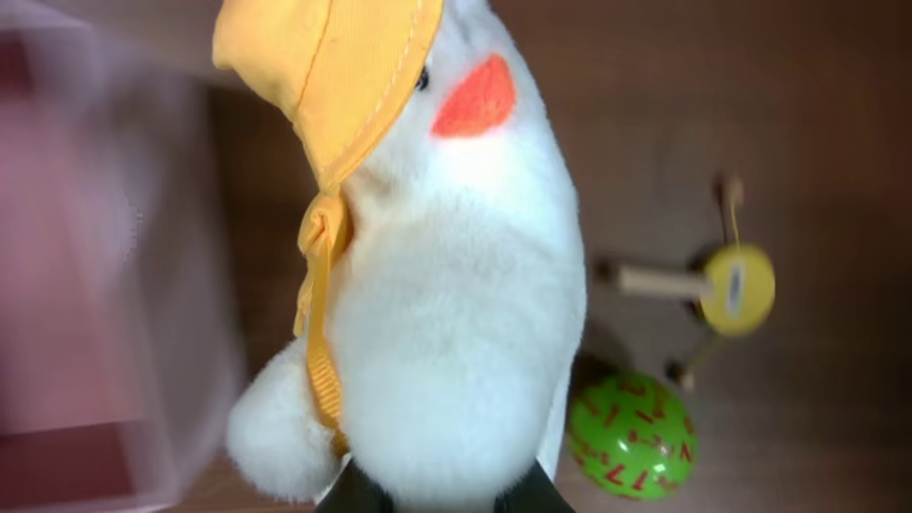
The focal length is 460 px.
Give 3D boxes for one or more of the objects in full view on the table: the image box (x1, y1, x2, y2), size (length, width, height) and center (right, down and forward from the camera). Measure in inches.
green ball: [569, 373, 697, 500]; [2.2, 2.0, 2.7]; [3.4, 3.5, 9.9] in
yellow rattle drum: [616, 180, 775, 389]; [3.7, 3.4, 0.7]; [5.9, 0.7, 10.8] in

